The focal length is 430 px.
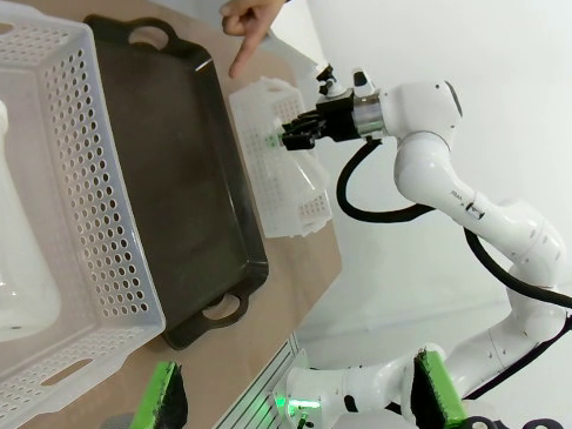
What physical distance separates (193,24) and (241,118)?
0.613 feet

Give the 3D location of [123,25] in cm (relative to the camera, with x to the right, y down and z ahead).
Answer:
(-19.7, -23.5, 46.3)

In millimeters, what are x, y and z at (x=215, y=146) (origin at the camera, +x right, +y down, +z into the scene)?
(-108, -106, 646)

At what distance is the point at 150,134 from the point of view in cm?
50.5

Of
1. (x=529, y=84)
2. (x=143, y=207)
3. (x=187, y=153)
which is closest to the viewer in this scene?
(x=143, y=207)

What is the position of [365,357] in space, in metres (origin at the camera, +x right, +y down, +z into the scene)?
(0.415, 0.736, 2.085)

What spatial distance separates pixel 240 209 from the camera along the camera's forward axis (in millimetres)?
666

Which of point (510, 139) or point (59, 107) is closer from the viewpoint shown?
point (59, 107)

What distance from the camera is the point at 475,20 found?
1.46m

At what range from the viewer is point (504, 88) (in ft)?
4.99

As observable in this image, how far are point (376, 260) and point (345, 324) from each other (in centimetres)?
42.0

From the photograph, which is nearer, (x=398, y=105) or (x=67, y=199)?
(x=67, y=199)

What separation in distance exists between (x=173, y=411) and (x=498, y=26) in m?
1.79

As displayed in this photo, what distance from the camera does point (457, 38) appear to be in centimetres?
150.8

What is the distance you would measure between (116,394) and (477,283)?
196.1cm

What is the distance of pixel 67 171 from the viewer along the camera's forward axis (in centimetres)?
35.8

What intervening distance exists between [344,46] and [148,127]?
132.4 cm

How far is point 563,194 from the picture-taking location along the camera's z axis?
1575 mm

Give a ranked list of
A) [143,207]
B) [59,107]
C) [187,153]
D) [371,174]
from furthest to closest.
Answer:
[371,174] → [187,153] → [143,207] → [59,107]

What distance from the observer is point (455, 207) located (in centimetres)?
62.9

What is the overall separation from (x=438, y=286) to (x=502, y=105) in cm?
94.3

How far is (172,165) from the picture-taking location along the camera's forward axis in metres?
0.54

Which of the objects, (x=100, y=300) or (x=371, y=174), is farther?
(x=371, y=174)
